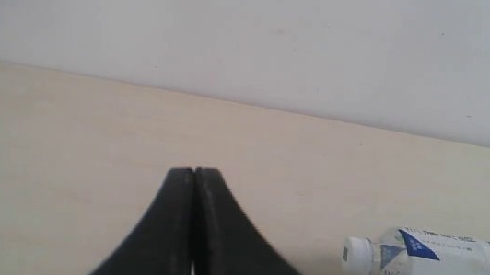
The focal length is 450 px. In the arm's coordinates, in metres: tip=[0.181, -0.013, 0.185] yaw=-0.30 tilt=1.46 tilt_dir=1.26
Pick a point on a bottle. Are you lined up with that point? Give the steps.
Bottle: pixel (421, 267)
Going straight down, the gripper lands: below the picture
Error right in the picture ≈ 0.214 m
Error up in the picture ≈ 0.170 m
Picture right, in the arm's axes = (cos(yaw), sin(yaw)) = (cos(-0.30), sin(-0.30)) = (0.955, -0.296)
Picture up, in the arm's axes = (-sin(yaw), cos(yaw)) = (0.296, 0.955)
Move = error right × picture right + error up × picture up = 0.214 × (0.955, -0.296) + 0.170 × (0.296, 0.955) = (0.255, 0.099) m
Target = tip + move = (0.181, -0.013) + (0.255, 0.099) = (0.436, 0.086) m
Distance to move = √(0.255² + 0.099²) = 0.274 m
Lined up (within 0.02 m)? 0.274 ≥ 0.02, so no
